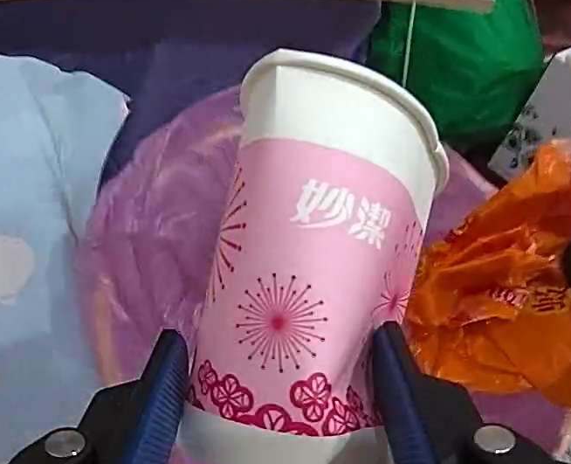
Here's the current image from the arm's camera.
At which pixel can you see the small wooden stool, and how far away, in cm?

This image doesn't seem to have a small wooden stool in it.

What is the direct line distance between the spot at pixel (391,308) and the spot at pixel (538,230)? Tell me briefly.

Between the spot at pixel (391,308) and the spot at pixel (538,230), the distance is 7.9 centimetres.

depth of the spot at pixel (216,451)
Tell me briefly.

In camera coordinates, the spot at pixel (216,451) has a depth of 10.4 centimetres.

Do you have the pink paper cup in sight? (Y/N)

Y

